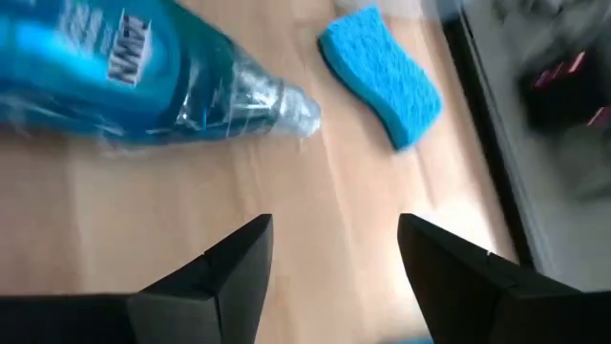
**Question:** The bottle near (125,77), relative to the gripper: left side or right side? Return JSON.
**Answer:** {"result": "left"}

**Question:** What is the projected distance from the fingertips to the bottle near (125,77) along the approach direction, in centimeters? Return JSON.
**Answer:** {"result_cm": 2.5}

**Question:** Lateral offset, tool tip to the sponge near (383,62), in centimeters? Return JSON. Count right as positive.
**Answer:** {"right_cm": 4.2}

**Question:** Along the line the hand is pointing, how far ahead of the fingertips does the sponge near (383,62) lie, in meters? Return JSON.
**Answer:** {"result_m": 0.149}

